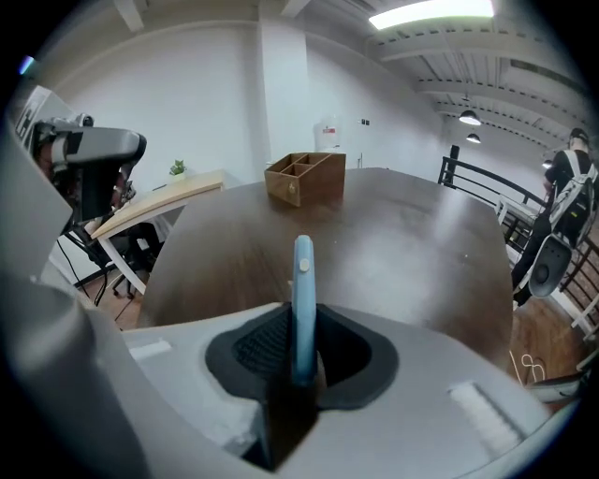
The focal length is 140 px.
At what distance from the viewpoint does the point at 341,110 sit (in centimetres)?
157.6

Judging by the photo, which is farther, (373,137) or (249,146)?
(373,137)

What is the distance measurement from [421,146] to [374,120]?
196.9cm

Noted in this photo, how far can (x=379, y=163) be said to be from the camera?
92.65 inches

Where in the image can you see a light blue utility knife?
(302, 297)

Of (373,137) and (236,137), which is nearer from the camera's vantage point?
(236,137)

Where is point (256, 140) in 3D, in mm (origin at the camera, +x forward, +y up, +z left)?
(1403, 1110, 542)

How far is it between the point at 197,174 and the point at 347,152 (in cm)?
209.9

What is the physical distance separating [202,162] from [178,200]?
0.936 metres

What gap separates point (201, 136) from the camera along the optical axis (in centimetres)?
110.4

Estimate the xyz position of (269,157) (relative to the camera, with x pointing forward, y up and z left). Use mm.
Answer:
(1469, 909, 399)

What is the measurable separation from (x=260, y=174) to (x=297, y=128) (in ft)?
2.260

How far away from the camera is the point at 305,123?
1.350 metres

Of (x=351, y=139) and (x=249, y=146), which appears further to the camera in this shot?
(x=351, y=139)

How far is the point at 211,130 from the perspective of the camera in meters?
1.123

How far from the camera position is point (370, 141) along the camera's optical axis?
2.040 meters

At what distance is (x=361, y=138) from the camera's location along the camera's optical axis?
6.410 feet

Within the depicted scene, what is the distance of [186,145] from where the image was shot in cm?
107.6
